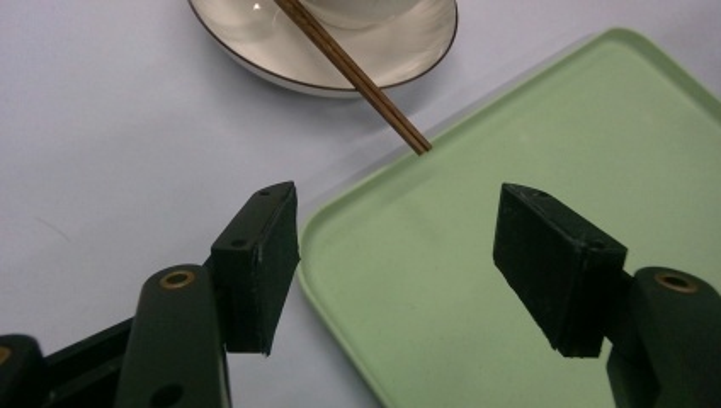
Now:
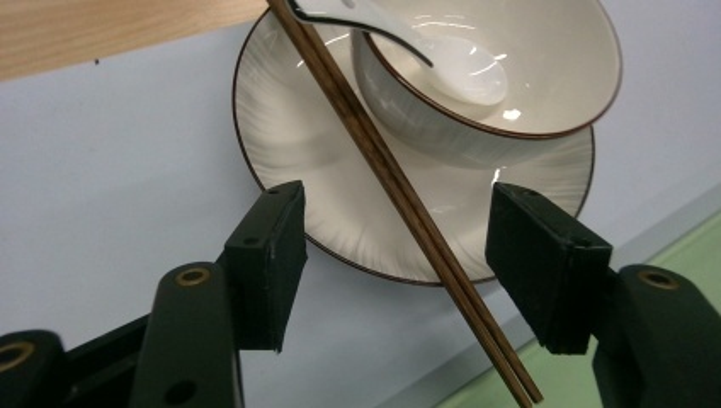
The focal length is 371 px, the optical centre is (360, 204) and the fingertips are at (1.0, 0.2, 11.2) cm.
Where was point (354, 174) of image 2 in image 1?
[287, 45]
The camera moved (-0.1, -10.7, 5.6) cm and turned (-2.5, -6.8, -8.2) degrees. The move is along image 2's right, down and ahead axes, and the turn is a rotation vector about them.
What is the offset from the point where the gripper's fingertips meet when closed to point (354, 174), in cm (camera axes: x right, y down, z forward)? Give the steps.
In image 1: (287, 45)
Lens distortion: small
With the camera's turn undone = (287, 45) rotated by (2.5, 6.8, 8.2) degrees = (355, 22)
Parallax in y = 22 - 174 = -152 px
Pixels from centre = 22 - 204 = -182 px
Depth = (focal length * move down - pixels from centre * move ahead) / parallax = (371 * (-10.7) - (-182) * 5.6) / (-152) = (-3969.7 - (-1019.2)) / (-152) = -2950.5 / (-152) = 19.4 cm
Right of the camera = (x - centre x) * depth / focal length = (354 - 360) * 19.4 / 371 = -0.3 cm
Down from the camera = (y - centre y) * depth / focal length = (174 - 204) * 19.4 / 371 = -1.6 cm
Offset = (right, down, depth) - fingertips = (-0.3, -1.6, 19.4) - (1.0, 0.2, 11.2) = (-1.3, -1.8, 8.2) cm
Between the fingers? no
